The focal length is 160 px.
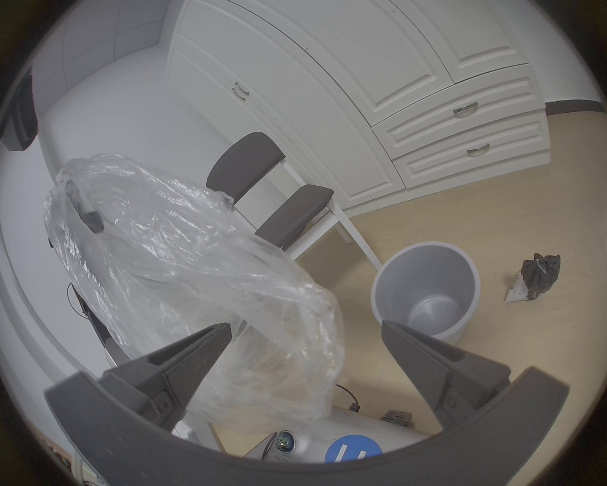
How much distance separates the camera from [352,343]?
53.1 centimetres

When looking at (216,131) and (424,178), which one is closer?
(424,178)

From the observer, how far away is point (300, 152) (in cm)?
87.6

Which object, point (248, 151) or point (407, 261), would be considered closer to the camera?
point (407, 261)

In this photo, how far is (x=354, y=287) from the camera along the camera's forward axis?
708mm

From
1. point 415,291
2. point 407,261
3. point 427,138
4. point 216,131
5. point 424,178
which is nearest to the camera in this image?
point 407,261

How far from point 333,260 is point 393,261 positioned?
0.576 metres

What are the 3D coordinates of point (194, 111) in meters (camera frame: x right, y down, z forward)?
(-0.815, -0.980, 0.865)

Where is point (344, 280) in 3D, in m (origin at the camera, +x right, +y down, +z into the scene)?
(0.198, 0.183, 0.779)

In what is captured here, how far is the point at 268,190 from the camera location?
1.373 m

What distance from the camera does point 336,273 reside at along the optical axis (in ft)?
2.816

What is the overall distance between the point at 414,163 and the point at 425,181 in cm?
11.2

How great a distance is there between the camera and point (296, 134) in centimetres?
78.9

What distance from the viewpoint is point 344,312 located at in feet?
2.143

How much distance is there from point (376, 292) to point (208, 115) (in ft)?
4.609

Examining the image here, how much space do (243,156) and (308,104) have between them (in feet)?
1.286

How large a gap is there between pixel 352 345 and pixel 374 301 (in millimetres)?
305

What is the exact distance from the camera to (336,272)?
862 mm

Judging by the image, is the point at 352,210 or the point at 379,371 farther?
the point at 352,210

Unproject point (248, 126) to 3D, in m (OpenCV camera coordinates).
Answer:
(-0.345, -0.719, 0.848)

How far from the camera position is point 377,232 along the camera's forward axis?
841mm

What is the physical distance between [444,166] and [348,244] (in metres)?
0.646

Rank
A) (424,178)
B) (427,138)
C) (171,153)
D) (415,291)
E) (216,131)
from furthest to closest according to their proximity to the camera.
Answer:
1. (216,131)
2. (171,153)
3. (424,178)
4. (427,138)
5. (415,291)
